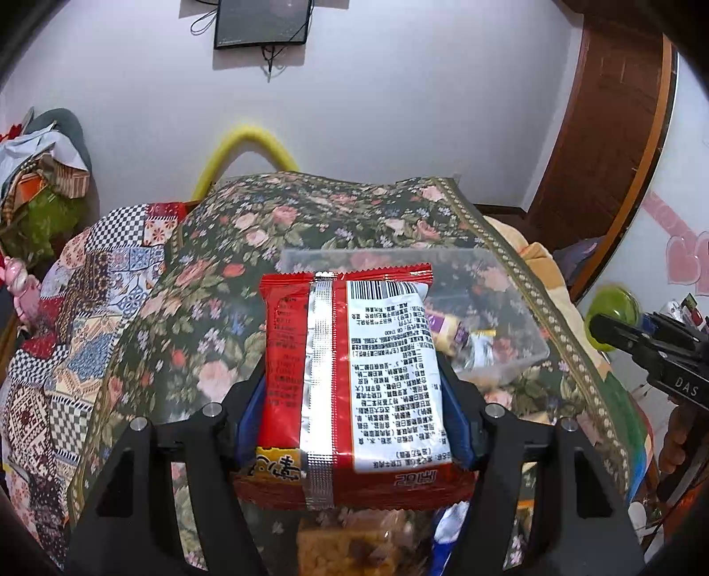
**Who's farther from the camera here, the red snack packet at <350, 377> or the point at <384, 171>? Tell me briefly.**
My answer is the point at <384, 171>.

**Please determine how far apart the red snack packet at <350, 377> and the point at <544, 157> are. Tell me briefly.**
approx 94 inches

**Please report the distance between the lens and the point at <264, 124>. Tell me briefly.**
It's about 42 inches away.

**The point at <265, 206> to the point at <264, 124>, how far? Tell me briefly.**
Best guess: 36 inches.

**Please tell me the depth of the point at <265, 206> as seen from the camera. Tell me briefly.**
Maybe 17 inches.

**What's the camera's distance to the point at <541, 109>? Tell me briefly.**
Its depth is about 52 inches.

**What's the as-the-crow-flies distance from the point at <541, 109> to the point at <306, 330>? Tell me briefly.**
That's roughly 89 inches.

**What's the 3D distance the point at <384, 171> to the point at <371, 292>? Tell me briefly.**
The distance is about 59 inches.

